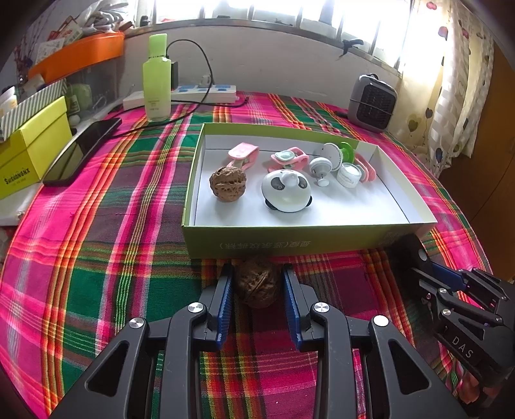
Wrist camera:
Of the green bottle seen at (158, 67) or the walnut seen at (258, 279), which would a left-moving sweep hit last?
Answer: the green bottle
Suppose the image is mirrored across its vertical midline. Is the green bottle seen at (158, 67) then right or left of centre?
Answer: right
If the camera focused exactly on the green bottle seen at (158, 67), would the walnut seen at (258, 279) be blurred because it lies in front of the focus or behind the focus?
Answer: in front of the focus
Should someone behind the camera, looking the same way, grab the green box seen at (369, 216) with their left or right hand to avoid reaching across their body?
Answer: right
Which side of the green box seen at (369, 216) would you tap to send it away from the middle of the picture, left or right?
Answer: left
